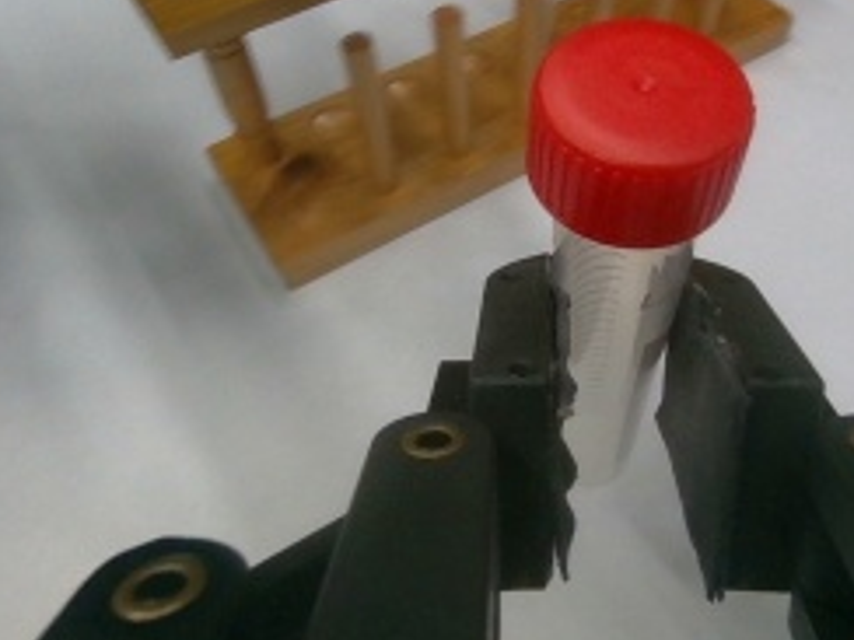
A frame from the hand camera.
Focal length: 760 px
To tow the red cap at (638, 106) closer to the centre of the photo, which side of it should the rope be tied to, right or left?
Left.
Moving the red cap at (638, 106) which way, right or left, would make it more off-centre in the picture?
Right.
